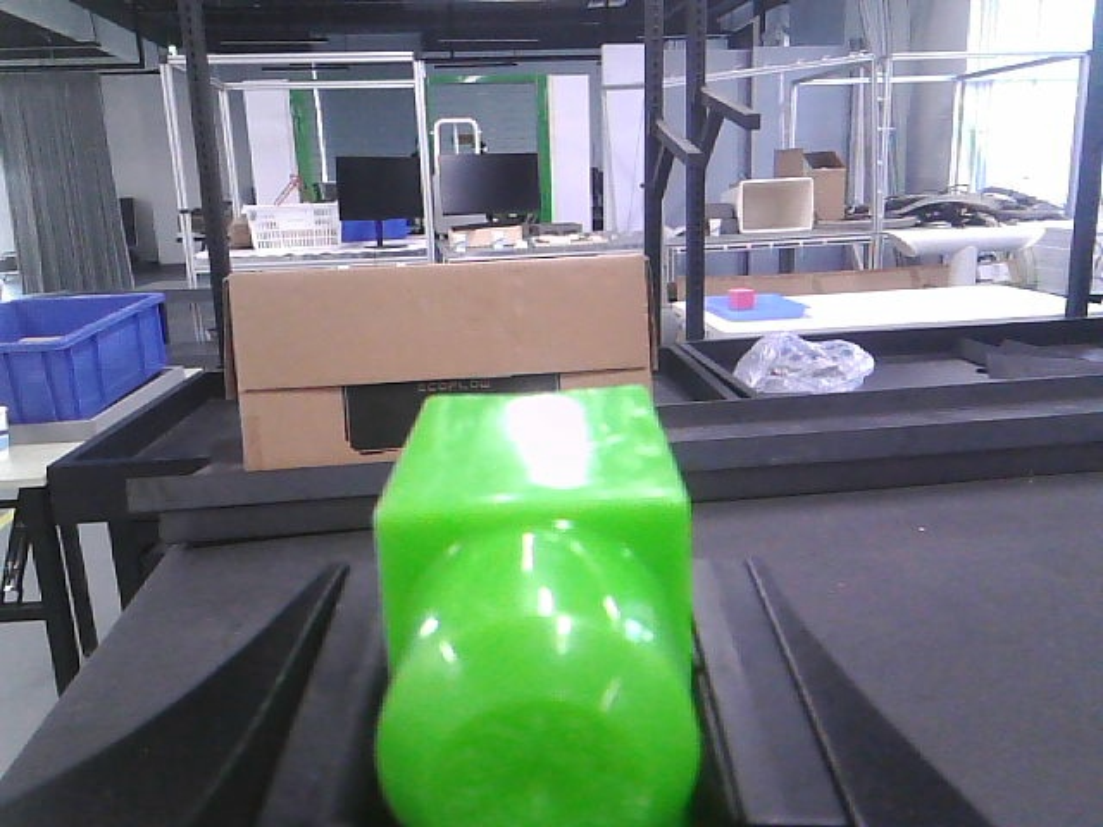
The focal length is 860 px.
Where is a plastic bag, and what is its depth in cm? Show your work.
Pixel: (783, 362)
Edge pixels: (740, 361), (873, 365)
Apparent span = sqrt((873 - 740)^2 + (365 - 361)^2) = 133 px
Physical span: about 24.5 cm
Distance = focal length * physical span / apparent span = 860 * 24.5 / 133 = 158.4 cm
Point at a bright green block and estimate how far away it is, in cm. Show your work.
Pixel: (535, 512)
Edge pixels: (385, 609), (690, 606)
Apparent span = sqrt((690 - 385)^2 + (609 - 606)^2) = 305 px
Physical span: about 3.2 cm
Distance = focal length * physical span / apparent span = 860 * 3.2 / 305 = 9.0 cm
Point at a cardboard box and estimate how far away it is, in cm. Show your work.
Pixel: (338, 352)
Edge pixels: (235, 372), (649, 346)
Apparent span = sqrt((649 - 235)^2 + (372 - 346)^2) = 415 px
Physical span: about 44.5 cm
Distance = focal length * physical span / apparent span = 860 * 44.5 / 415 = 92.2 cm
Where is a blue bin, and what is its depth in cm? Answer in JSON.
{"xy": [74, 352], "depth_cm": 141.0}
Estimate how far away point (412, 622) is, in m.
0.086
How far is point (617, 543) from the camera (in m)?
0.090
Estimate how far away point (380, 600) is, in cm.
9.6
